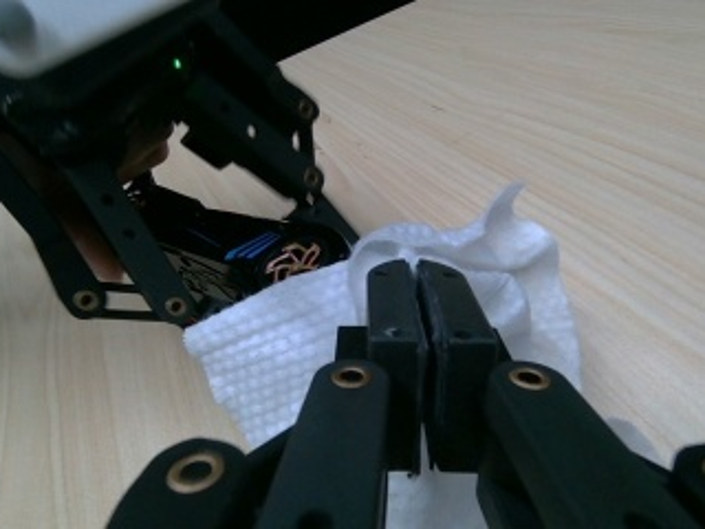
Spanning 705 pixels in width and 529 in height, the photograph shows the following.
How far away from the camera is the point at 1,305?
0.924 ft

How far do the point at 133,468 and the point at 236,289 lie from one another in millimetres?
79

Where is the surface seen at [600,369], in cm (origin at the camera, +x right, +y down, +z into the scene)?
(8.2, 3.5, 15.6)

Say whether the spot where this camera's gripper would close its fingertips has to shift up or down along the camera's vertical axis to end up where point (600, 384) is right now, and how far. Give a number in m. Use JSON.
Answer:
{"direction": "down", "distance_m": 0.032}

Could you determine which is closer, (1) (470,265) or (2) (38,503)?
(1) (470,265)

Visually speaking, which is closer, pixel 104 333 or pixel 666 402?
pixel 666 402

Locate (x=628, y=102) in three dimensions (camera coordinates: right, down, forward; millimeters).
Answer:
(156, -91, 264)

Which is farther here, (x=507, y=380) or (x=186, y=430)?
(x=186, y=430)

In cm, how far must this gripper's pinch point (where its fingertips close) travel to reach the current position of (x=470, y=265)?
2.4

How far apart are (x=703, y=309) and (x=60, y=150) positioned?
0.204 metres

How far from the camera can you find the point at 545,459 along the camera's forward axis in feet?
0.172

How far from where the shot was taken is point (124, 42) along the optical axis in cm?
12.9

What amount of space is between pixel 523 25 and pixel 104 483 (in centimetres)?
41.5

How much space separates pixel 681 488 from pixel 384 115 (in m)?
0.307

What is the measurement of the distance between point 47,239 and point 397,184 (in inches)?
7.03

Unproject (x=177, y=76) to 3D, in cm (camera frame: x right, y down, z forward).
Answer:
(-5.1, -5.5, 13.9)

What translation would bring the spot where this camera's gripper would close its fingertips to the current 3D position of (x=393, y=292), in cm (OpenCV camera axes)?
(-0.4, -0.1, -2.2)

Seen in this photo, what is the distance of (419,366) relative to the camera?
0.074 m

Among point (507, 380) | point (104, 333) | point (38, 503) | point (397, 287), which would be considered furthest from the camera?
point (104, 333)

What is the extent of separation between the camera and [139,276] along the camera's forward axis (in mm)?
135

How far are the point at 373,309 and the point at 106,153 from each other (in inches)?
3.92

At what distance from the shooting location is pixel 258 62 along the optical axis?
15.2 centimetres

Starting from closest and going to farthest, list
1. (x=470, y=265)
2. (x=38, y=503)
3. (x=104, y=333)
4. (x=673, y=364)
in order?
1. (x=470, y=265)
2. (x=673, y=364)
3. (x=38, y=503)
4. (x=104, y=333)

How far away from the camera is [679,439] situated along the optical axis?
13.4cm

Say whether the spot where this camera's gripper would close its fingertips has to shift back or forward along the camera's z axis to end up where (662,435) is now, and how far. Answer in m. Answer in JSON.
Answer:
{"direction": "forward", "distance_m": 0.024}

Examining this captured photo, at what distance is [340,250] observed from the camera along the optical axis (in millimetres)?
162

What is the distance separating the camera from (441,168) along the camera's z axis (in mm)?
264
